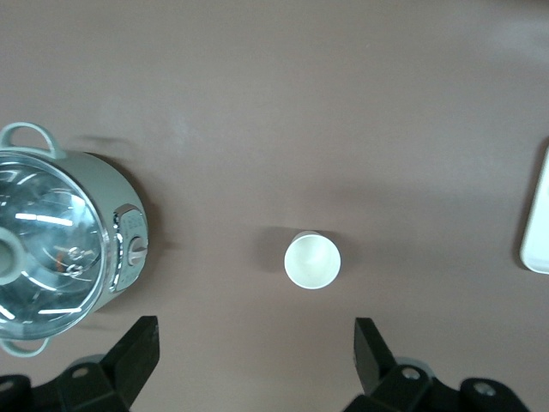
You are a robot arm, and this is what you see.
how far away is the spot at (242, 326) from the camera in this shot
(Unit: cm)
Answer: 56.2
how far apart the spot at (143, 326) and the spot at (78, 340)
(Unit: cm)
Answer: 55.2
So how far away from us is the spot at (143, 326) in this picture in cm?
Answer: 13.9
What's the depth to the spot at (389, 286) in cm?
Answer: 54.6
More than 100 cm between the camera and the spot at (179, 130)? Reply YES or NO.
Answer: NO
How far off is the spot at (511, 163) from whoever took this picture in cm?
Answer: 51.3
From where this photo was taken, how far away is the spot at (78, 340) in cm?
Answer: 57.4
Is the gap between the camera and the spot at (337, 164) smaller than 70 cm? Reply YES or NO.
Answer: YES
